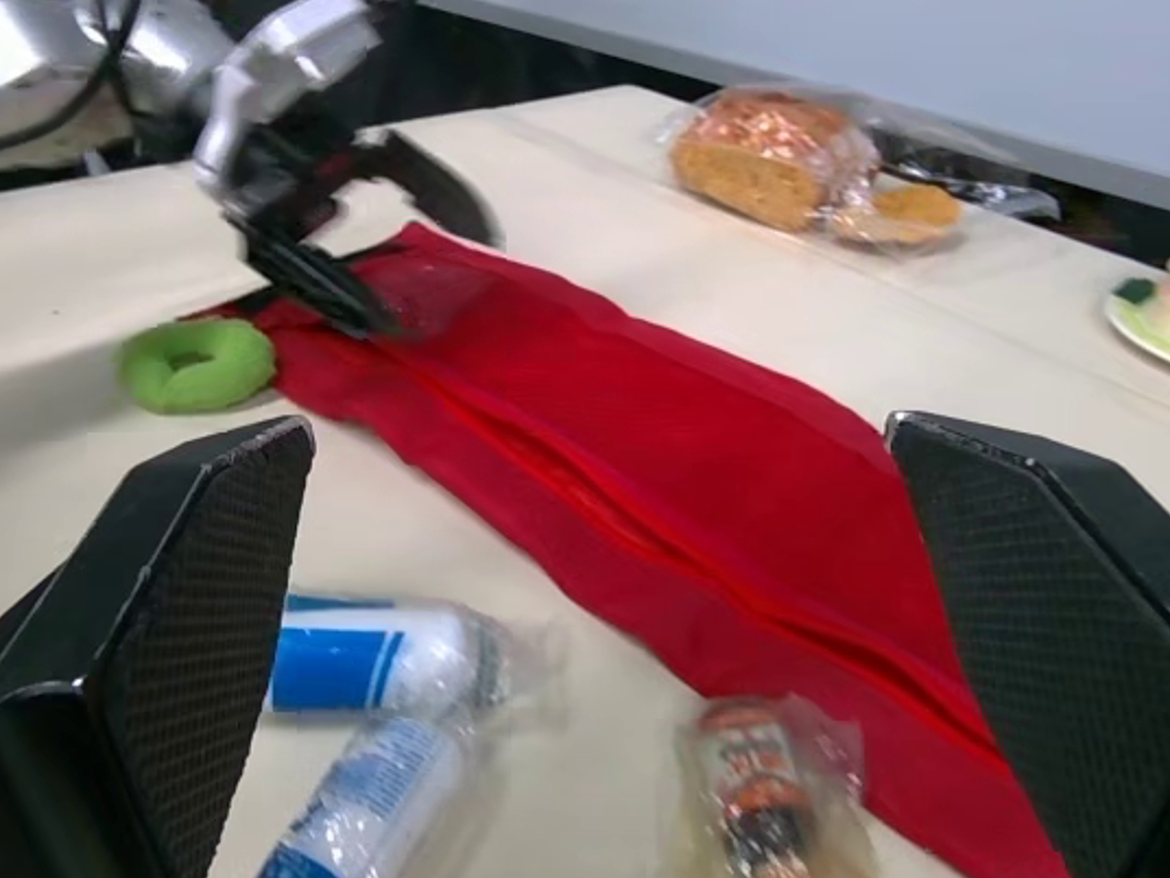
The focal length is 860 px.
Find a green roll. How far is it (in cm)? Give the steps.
Position in the image: (188, 365)
Opposite edges: (120, 375), (274, 358)
Size in the image = sqrt((274 - 120)**2 + (375 - 358)**2) = 155 px
Actual size ~ 7.3 cm
Distance from the camera = focal length * actual size / size in the image = 860 * 7.3 / 155 = 40.5 cm
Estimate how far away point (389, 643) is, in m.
0.27
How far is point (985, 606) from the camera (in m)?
0.08
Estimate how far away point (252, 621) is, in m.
0.08
